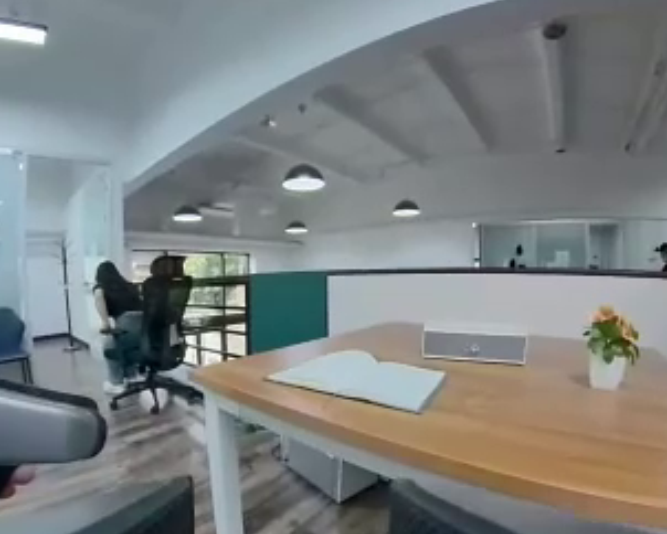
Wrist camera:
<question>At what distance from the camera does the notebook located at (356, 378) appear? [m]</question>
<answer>0.62 metres</answer>
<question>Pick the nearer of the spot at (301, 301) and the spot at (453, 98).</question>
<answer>The spot at (301, 301)</answer>
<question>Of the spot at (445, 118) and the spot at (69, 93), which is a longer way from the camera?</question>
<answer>The spot at (445, 118)</answer>
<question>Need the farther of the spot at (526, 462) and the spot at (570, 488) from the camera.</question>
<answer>The spot at (526, 462)</answer>
